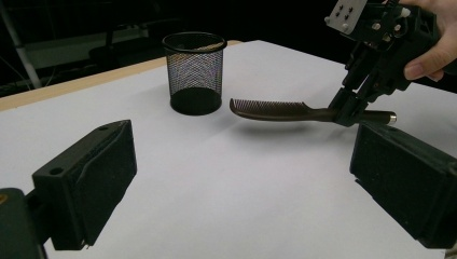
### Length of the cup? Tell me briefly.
The longest measurement of the cup is around 12.7 centimetres.

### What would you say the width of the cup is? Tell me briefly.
The real-world width of the cup is close to 7.4 centimetres.

